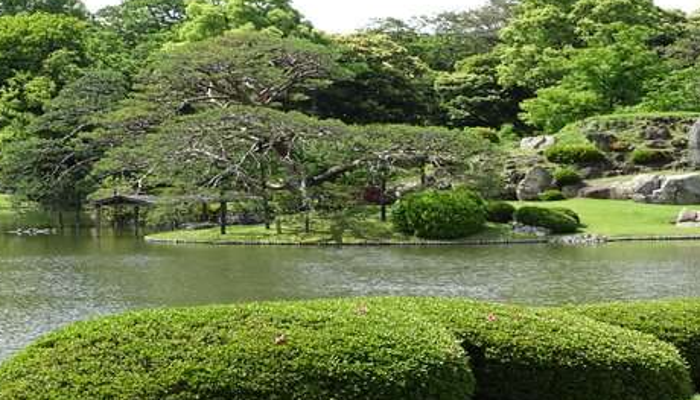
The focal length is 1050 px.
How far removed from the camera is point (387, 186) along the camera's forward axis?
4279 cm

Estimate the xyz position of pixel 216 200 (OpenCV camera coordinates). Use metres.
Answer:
(-4.85, 0.00, 38.16)

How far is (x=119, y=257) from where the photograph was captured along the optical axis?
103 feet

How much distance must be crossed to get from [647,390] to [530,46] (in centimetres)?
5035

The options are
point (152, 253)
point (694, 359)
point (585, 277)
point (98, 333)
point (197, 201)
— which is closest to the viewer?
point (98, 333)

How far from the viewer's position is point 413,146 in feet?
122

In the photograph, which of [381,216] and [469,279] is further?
[381,216]

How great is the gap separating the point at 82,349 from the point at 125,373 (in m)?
0.53

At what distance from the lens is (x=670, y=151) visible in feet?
146

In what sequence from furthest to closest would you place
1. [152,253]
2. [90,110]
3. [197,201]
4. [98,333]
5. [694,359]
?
[90,110] > [197,201] > [152,253] > [694,359] > [98,333]

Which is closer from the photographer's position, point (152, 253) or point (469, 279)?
point (469, 279)

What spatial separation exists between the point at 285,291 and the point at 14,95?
42.9 metres

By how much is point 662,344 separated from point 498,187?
29001 millimetres

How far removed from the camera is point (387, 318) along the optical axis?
8.58 meters

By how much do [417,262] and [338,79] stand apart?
58.5 ft

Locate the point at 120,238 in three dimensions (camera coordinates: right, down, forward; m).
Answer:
(-8.73, 1.45, 39.75)

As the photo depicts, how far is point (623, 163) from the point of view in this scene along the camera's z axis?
4467cm

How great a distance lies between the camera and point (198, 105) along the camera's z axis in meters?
44.7

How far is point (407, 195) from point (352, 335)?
29.7m

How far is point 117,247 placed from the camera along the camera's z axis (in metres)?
35.4

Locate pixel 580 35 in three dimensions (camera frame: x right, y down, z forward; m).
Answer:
(12.39, -8.85, 57.64)

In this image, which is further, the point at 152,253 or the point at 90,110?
the point at 90,110

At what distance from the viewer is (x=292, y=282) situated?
2446 cm
